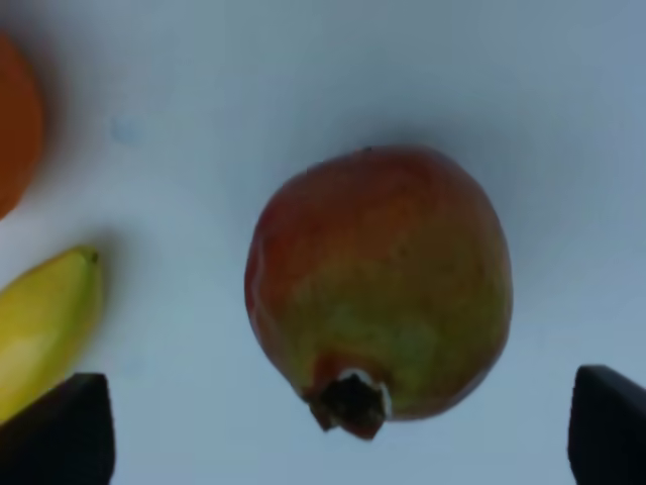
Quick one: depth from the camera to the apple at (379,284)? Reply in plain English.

The depth of the apple at (379,284) is 15.2 cm.

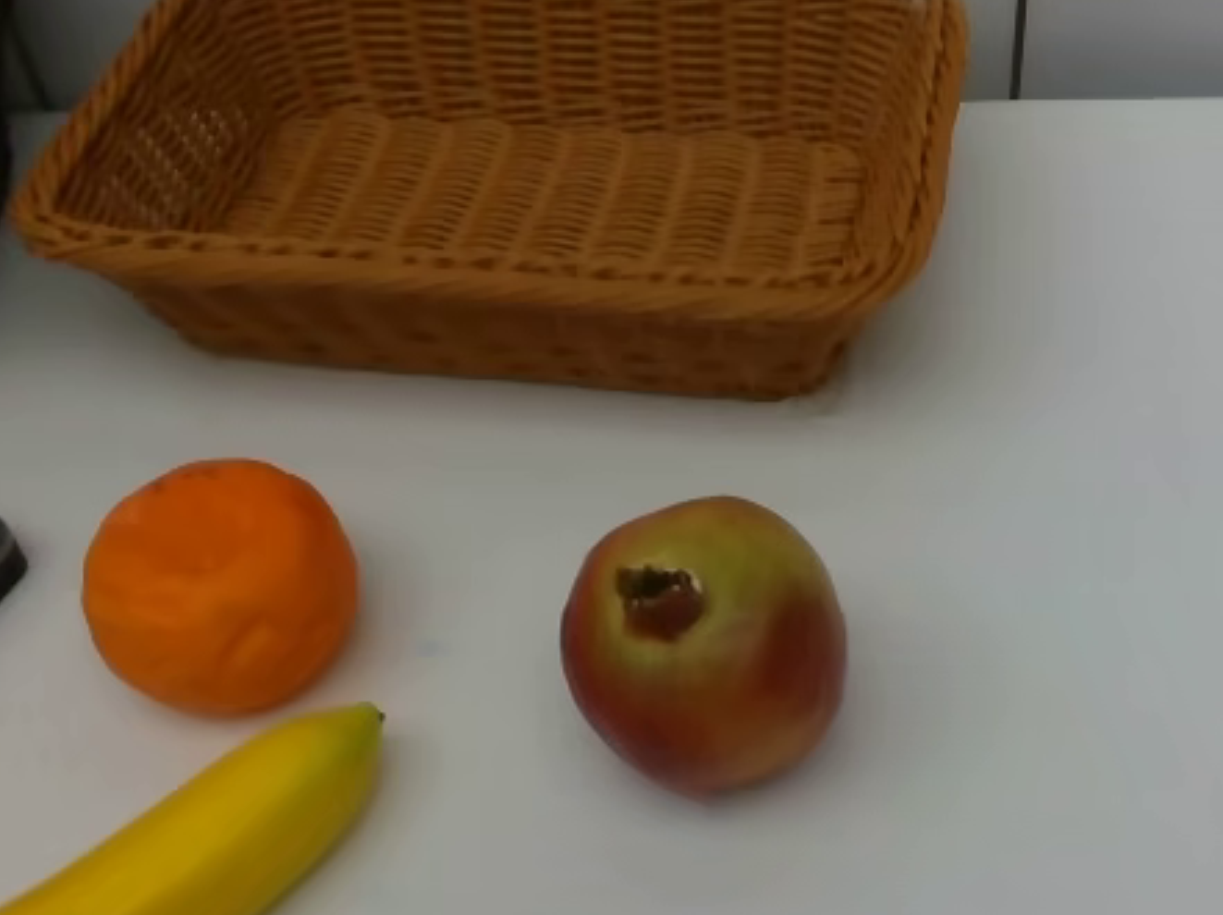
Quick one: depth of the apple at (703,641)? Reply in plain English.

The depth of the apple at (703,641) is 39.7 cm.

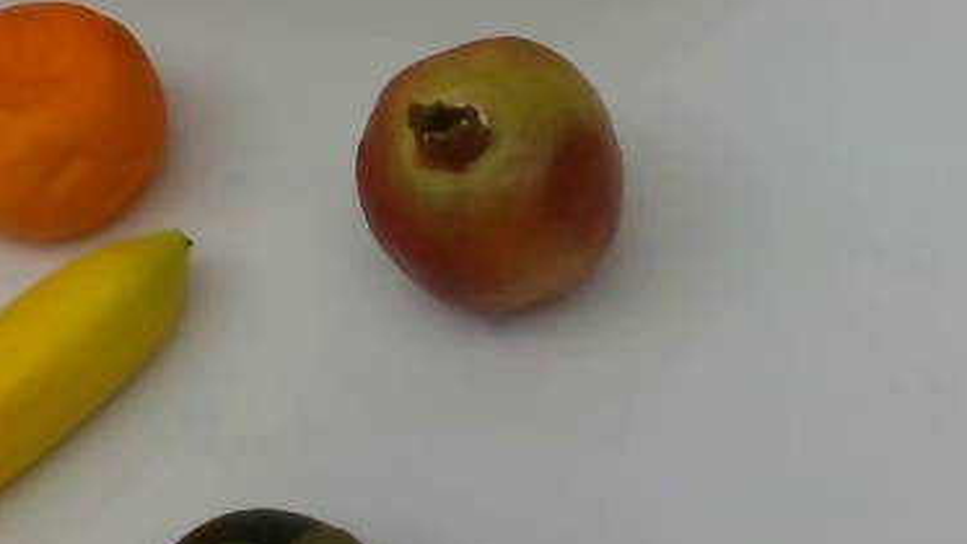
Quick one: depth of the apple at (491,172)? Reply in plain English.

The depth of the apple at (491,172) is 39.7 cm.

